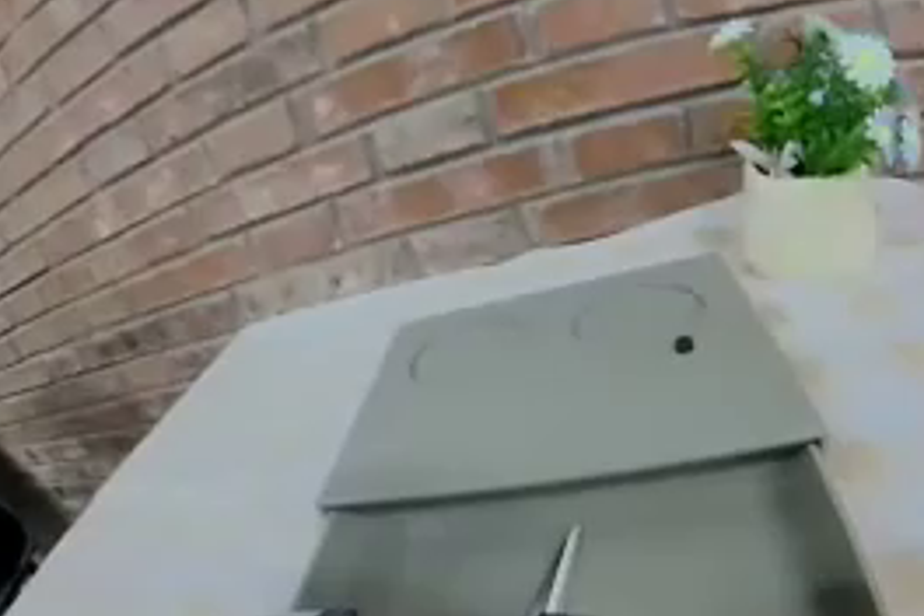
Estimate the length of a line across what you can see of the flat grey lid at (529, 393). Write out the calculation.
Real span ≈ 23.2 cm
Opposite edges: (352, 427), (775, 346)
Span in pixels = √((775 - 352)² + (427 - 346)²) = 431 px
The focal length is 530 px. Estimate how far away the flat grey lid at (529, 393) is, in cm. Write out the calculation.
Depth = focal length × real span / span in pixels = 530 × 23.2 / 431 = 28.5 cm
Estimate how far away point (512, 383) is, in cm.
29.0
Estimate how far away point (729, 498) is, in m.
0.227
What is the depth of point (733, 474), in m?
0.230
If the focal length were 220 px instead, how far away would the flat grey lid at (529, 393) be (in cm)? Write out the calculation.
Depth = focal length × real span / span in pixels = 220 × 23.2 / 431 = 11.8 cm
